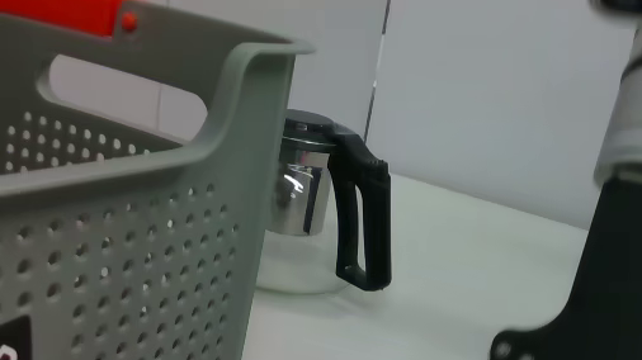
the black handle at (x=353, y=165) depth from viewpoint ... 516 mm
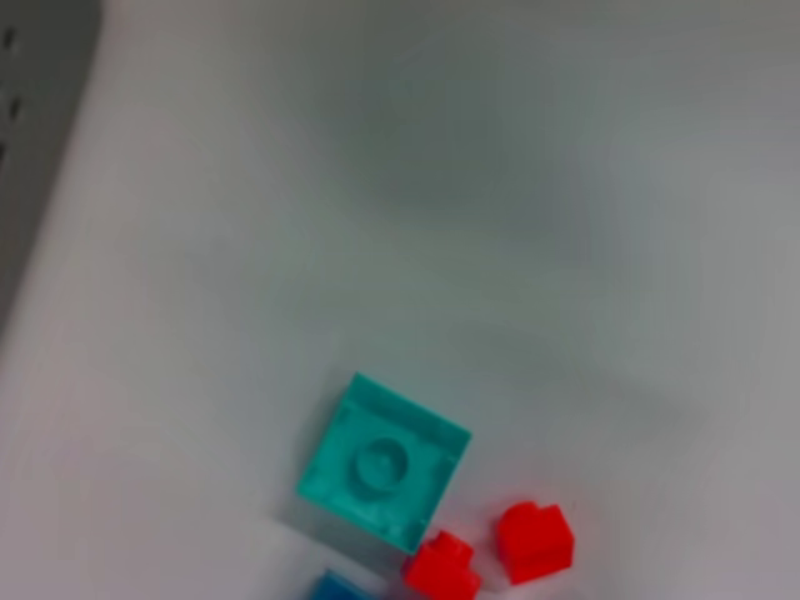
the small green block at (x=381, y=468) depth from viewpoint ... 185 mm
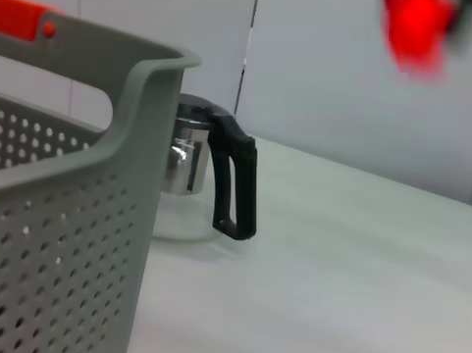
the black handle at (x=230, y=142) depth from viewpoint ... 501 mm
